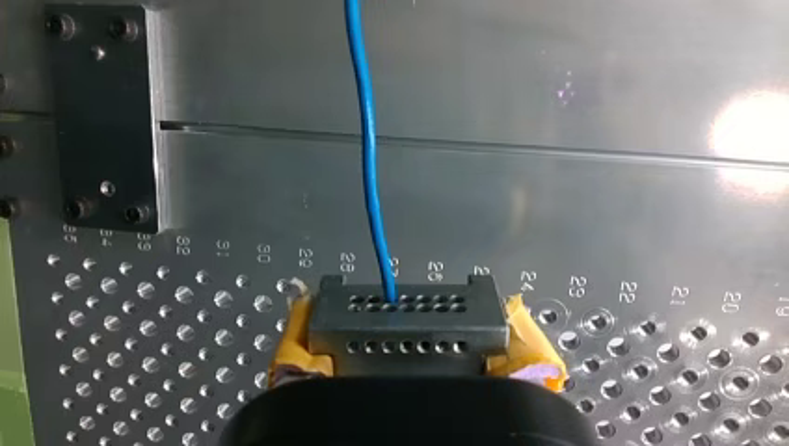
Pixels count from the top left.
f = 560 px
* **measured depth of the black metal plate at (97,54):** 10 in
